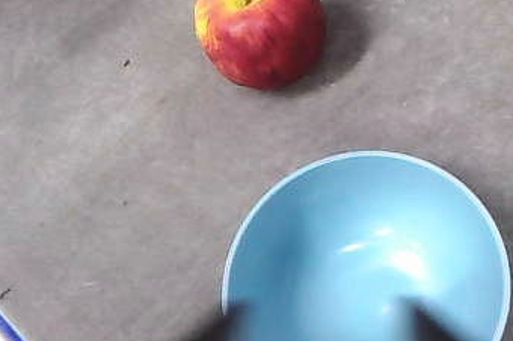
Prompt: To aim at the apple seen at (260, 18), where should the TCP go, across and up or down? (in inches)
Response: left by 1.3 in, then up by 0.4 in

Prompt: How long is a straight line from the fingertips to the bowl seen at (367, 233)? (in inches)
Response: 8.6 in

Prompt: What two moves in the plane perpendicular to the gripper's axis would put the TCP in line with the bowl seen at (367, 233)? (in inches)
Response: right by 0.9 in, then down by 3.4 in

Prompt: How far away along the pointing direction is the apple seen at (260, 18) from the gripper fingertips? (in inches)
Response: 10.0 in

